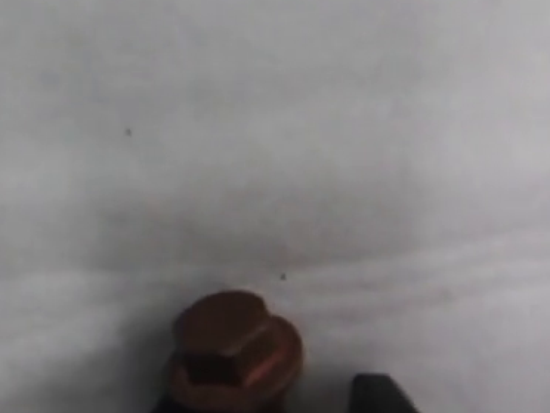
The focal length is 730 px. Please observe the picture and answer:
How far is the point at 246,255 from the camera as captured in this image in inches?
4.35

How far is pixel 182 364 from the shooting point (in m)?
0.099

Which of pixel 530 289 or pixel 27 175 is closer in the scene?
pixel 27 175

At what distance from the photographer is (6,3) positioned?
0.092 metres

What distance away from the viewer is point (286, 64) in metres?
0.101

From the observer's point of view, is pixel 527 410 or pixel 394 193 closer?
pixel 394 193

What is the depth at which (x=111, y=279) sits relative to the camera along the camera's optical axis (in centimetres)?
10.8

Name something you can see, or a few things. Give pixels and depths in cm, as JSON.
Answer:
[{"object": "white worktop", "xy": [272, 85], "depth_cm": 10.2}]

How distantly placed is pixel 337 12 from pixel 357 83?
0.010 metres

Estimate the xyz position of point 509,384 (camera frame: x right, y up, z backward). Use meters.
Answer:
(0.042, -0.032, -0.129)

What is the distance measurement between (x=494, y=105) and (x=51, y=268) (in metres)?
0.069

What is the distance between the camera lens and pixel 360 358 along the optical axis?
0.121 meters

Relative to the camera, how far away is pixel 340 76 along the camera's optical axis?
0.339ft

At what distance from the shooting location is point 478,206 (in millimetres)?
115

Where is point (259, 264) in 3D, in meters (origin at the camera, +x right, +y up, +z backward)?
(-0.002, -0.009, -0.111)

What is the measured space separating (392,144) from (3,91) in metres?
0.054

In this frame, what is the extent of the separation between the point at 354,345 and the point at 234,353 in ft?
0.105
